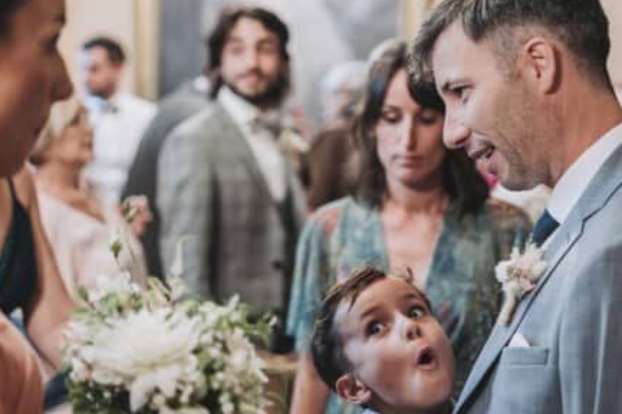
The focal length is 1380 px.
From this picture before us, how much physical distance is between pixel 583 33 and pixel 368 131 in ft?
5.73

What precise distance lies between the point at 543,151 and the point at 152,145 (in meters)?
4.91

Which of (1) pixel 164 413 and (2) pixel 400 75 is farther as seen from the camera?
(2) pixel 400 75

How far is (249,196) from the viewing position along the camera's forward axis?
238 inches

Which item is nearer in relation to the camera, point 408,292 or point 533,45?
point 533,45

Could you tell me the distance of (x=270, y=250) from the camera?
6.13 metres

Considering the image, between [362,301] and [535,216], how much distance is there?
211cm

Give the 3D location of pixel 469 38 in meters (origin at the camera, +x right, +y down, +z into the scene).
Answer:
(0.28, -0.30, 2.45)

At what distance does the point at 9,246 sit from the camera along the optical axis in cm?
332

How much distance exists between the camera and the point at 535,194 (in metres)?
5.22

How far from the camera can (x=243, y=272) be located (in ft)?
19.9

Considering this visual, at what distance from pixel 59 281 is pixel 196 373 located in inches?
53.9

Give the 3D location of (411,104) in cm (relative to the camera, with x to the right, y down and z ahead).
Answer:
(29, -29, 394)

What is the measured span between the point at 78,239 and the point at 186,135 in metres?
1.01

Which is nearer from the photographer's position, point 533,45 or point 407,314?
point 533,45

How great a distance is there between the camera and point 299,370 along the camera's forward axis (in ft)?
12.7

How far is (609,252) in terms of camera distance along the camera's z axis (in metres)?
2.14

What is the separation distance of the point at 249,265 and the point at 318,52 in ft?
17.3

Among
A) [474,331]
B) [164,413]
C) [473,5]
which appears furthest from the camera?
[474,331]

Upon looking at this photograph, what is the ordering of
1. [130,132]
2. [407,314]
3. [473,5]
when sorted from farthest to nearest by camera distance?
[130,132], [407,314], [473,5]

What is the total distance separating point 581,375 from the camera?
2.13 metres

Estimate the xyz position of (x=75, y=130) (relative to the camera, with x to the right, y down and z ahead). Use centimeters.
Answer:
(-95, -31, 557)

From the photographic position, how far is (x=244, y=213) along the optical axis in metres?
6.05
